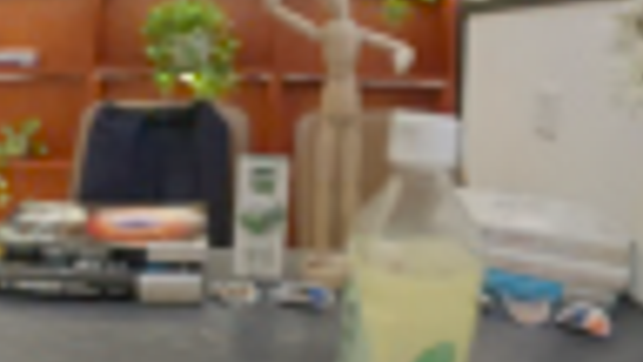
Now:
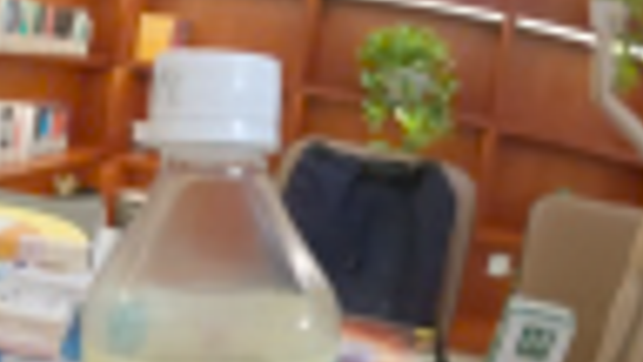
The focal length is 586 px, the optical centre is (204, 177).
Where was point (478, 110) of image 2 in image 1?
[260, 63]
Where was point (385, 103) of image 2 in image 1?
[171, 70]
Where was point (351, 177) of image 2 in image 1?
[139, 126]
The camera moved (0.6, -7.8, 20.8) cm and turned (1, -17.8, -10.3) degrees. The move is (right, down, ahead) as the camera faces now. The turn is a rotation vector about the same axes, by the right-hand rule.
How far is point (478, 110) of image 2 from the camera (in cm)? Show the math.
Same point in image 1: (260, 63)
Lens distortion: too large to triangulate
Depth ≈ 217.5 cm
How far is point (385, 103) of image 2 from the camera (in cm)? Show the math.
Same point in image 1: (171, 70)
Lens distortion: too large to triangulate
Depth ≈ 209.7 cm
